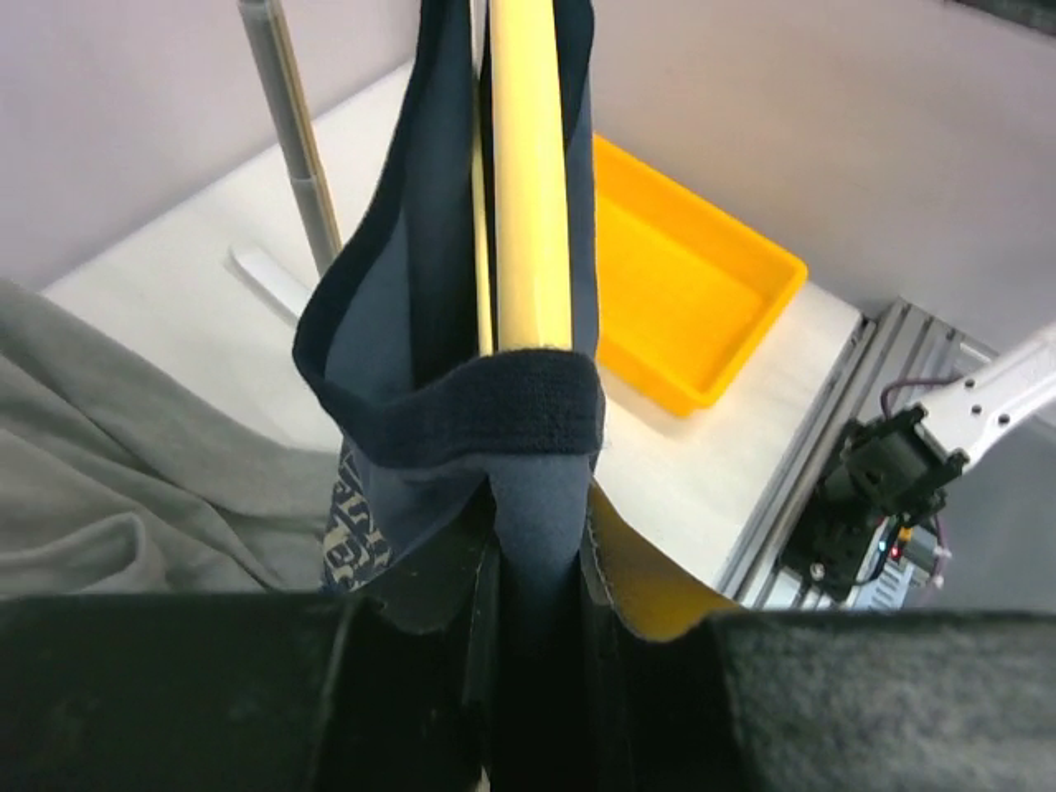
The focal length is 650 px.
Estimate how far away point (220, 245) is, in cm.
71.3
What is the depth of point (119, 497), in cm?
40.1
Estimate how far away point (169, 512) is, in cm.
46.7
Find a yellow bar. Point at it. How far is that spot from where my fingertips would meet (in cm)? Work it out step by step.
Where the fingertips would meet: at (540, 480), depth: about 14.9 cm
Yellow bar: at (525, 89), depth: about 10.5 cm
Forward = object depth - fingertip depth = 10.5 - 14.9 = -4.4 cm
Right of the fingertips: about -0.3 cm
Down from the fingertips: about -6.9 cm
Distance = sqrt(forward^2 + right^2 + down^2) = sqrt((-4.4)^2 + (-0.3)^2 + (-6.9)^2) = 8.2 cm
